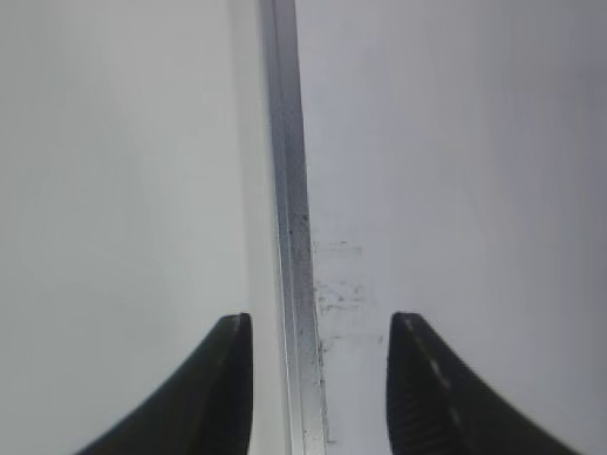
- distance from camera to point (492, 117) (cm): 29.2
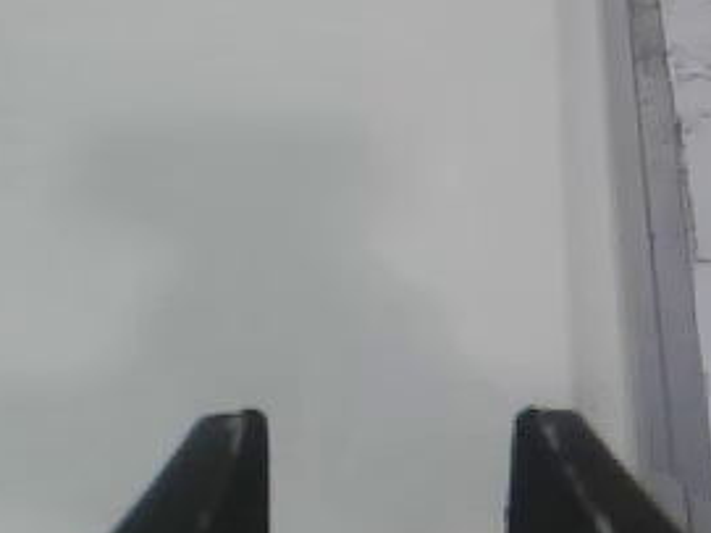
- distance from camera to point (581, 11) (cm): 42.9
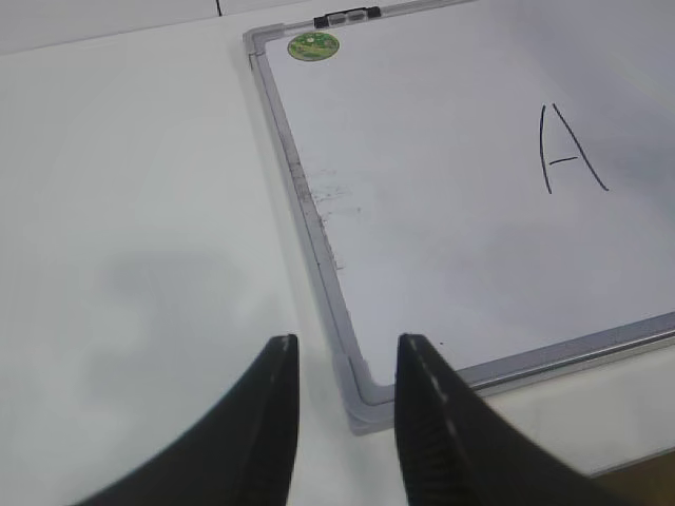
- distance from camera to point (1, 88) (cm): 55.6
